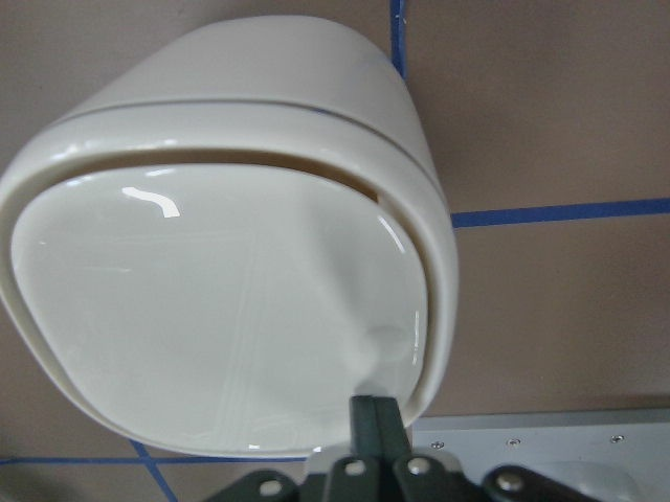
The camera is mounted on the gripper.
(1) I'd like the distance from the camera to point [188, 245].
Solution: around 0.118 metres
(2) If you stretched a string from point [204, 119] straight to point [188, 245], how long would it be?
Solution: around 0.031 metres
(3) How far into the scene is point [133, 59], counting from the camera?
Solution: around 0.225 metres
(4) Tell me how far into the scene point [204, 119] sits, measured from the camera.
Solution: around 0.107 metres
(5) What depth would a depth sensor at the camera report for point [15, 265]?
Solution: around 0.126 metres
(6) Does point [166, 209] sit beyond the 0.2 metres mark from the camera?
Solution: no
